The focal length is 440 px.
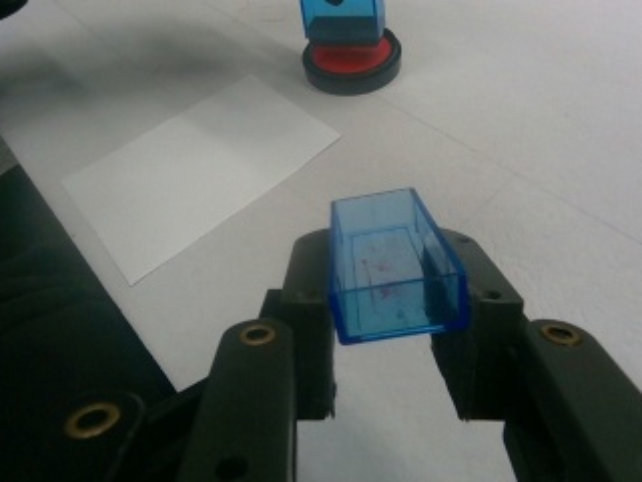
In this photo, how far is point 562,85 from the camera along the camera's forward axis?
0.271 metres

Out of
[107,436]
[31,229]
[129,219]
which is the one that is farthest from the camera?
[31,229]

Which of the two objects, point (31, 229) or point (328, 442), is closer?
point (328, 442)

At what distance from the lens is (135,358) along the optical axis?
20.6 centimetres

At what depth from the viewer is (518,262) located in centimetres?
20.4

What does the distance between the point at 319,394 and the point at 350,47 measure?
0.259 metres

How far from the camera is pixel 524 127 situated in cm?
25.4

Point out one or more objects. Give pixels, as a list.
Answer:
- stamp (342, 19)

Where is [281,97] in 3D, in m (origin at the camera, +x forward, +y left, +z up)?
(0.300, 0.026, 0.098)

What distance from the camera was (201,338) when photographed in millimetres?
205

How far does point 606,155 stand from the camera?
23.4cm

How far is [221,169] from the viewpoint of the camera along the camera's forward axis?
267 mm

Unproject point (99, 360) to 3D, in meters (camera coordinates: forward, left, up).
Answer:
(0.200, 0.100, -0.054)

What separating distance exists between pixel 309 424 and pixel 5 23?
0.464 m

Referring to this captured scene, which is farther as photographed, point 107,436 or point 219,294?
point 219,294

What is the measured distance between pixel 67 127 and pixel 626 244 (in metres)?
0.353

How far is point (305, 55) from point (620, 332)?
0.829 feet

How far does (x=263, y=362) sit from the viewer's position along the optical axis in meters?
0.066
